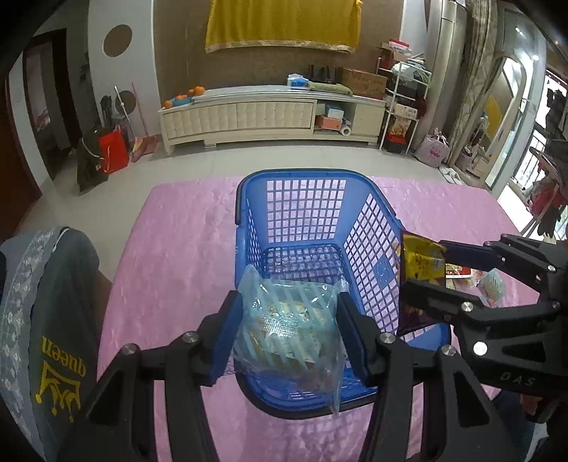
What's the depth of the pink counter at (177, 227) in this frame in m? 0.372
The point at (136, 116) vs the blue basket at (312, 227): is the first one nearer the camera? Yes or no? No.
Is the point at (210, 216) farther from the camera than the point at (224, 89)? Yes or no? No.
At what distance from the camera does the point at (288, 278) appear in m? 0.319
distance from camera to the point at (167, 207) in m? 0.410
From this vantage point, how far off is the point at (159, 307) in m? 0.267
Estimate the camera's range to the point at (309, 377). Give it in m. 0.097
